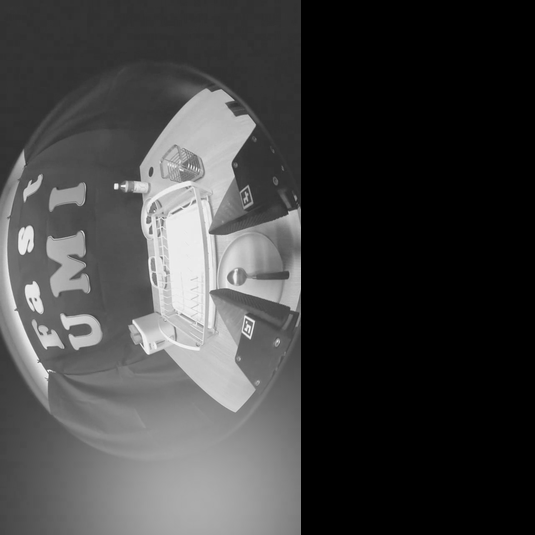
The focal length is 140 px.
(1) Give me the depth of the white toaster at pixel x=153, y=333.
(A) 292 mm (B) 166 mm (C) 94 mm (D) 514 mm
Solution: D
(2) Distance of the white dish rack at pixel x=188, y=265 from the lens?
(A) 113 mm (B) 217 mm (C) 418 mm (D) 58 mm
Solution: C
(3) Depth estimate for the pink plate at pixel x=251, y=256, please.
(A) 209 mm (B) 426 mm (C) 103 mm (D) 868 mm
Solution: A
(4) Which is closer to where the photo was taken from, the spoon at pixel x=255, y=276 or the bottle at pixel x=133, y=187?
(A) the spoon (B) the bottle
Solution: A
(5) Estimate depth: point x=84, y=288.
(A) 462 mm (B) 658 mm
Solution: B
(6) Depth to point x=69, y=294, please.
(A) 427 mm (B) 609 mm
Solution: B
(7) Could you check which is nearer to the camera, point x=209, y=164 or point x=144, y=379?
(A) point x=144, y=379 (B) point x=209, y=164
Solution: B
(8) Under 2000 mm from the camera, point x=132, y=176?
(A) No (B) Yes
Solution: B
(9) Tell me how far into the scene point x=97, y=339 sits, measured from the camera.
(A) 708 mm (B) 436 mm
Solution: A
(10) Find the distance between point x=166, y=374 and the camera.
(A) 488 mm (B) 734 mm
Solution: B
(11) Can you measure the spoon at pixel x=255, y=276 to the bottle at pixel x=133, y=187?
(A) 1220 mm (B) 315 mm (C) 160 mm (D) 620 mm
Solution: D
